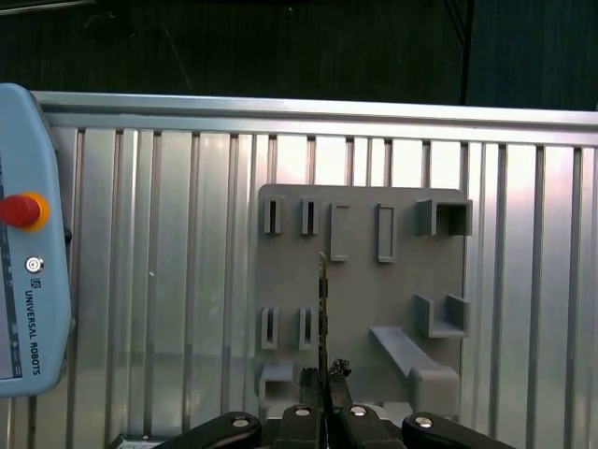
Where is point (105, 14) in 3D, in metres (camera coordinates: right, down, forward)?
(-0.617, -0.688, 1.174)

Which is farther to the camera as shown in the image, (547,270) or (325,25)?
(325,25)

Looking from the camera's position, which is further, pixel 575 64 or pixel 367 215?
pixel 575 64

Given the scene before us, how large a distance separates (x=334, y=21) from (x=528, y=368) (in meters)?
1.143

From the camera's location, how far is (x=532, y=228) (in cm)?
38.0

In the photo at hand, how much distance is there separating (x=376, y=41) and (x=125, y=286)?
3.679 feet

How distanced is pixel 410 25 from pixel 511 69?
356 mm

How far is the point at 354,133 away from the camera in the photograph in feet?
1.243

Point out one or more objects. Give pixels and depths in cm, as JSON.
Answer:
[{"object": "control pendant", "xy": [27, 271], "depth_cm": 34.0}]

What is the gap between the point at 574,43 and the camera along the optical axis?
3.909 feet

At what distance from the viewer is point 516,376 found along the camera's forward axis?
0.378m

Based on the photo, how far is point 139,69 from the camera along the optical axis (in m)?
1.173

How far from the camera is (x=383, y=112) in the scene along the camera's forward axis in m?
0.379

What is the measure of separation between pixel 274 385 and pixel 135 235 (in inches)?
8.01

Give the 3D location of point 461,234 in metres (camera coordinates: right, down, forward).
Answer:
(0.154, 0.005, 0.348)

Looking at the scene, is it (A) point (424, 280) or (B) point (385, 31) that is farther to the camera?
(B) point (385, 31)

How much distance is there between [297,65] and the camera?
1.173 m

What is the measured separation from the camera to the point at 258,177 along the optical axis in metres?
0.379
